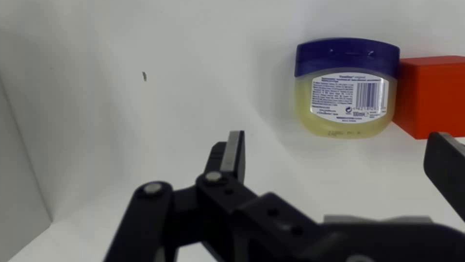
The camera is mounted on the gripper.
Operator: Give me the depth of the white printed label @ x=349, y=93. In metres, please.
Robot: 0.219 metres
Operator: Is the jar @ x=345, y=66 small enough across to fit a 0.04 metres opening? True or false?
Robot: false
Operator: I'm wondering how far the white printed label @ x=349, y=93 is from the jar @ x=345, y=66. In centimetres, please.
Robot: 1.8 centimetres
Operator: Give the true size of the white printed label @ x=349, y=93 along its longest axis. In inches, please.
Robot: 2.0 inches
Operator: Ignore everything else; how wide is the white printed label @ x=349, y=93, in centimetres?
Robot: 3.4 centimetres
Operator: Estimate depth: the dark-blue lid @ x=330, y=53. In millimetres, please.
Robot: 216 millimetres
